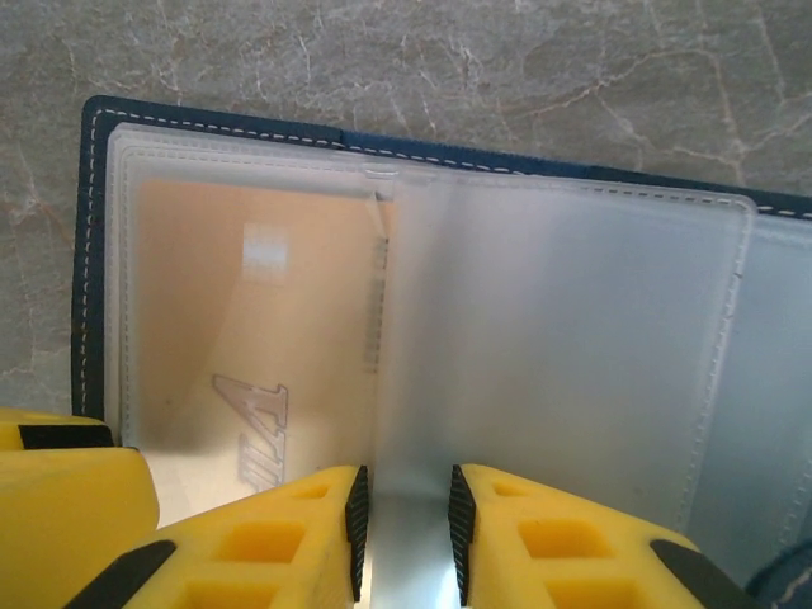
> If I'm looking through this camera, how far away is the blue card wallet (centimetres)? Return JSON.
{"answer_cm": 9.1}
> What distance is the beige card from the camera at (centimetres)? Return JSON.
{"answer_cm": 9.2}
